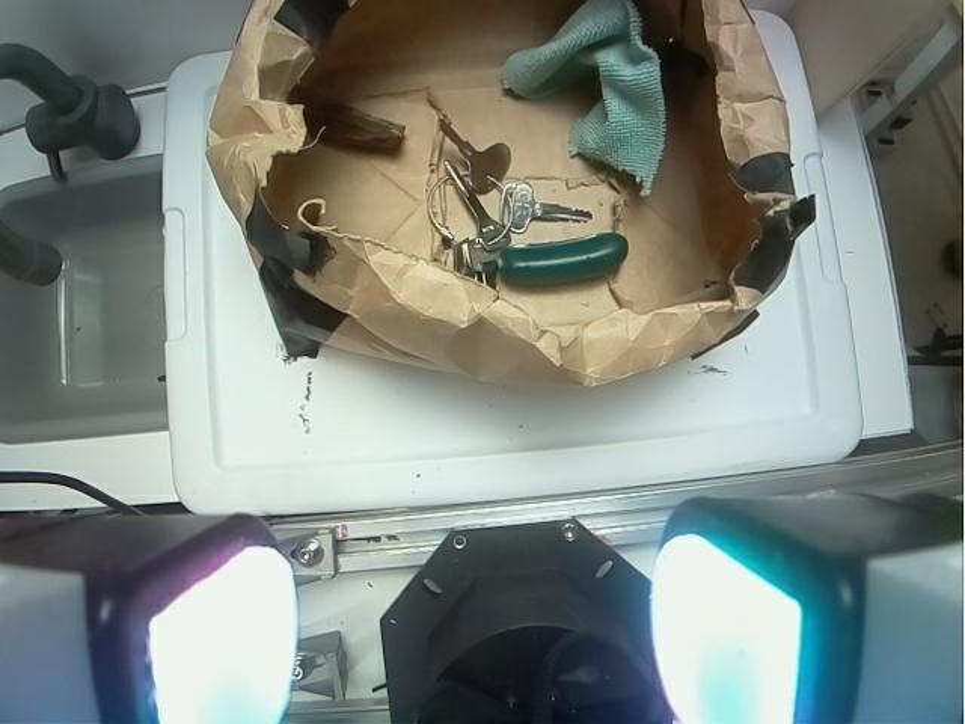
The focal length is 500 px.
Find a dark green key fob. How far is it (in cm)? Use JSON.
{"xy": [561, 260], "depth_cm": 28.0}
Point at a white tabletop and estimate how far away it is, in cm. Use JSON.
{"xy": [498, 429], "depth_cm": 29.3}
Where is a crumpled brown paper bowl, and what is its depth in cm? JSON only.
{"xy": [453, 325], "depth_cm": 18.3}
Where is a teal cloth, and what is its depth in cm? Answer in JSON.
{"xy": [634, 100], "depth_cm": 25.1}
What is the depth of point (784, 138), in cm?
19.2
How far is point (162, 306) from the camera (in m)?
0.307
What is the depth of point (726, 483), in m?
0.288
